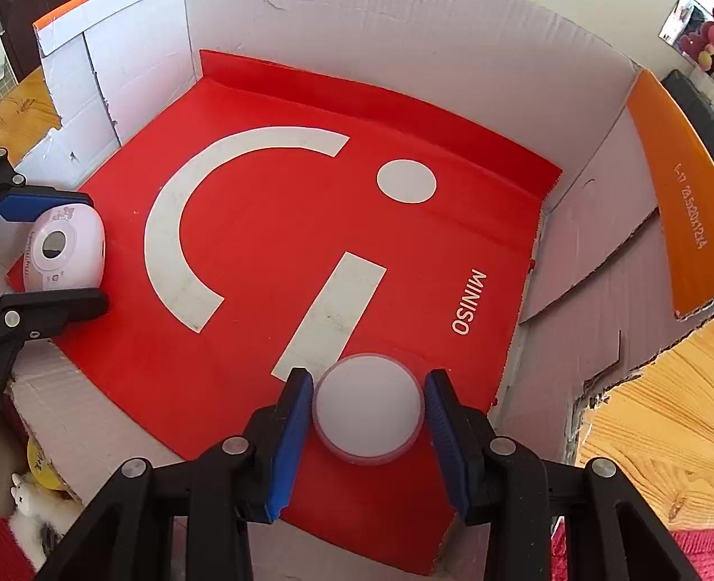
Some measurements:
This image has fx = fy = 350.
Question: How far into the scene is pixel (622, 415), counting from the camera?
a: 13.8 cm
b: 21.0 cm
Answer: a

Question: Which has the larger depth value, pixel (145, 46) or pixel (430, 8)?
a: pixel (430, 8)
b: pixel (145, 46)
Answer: b

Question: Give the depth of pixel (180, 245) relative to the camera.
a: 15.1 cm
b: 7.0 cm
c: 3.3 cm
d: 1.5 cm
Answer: a

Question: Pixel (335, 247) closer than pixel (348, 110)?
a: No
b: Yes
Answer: b

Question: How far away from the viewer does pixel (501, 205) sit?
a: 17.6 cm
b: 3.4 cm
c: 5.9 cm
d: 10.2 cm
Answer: a

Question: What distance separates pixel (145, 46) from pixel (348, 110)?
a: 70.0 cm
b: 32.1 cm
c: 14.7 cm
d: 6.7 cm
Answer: c

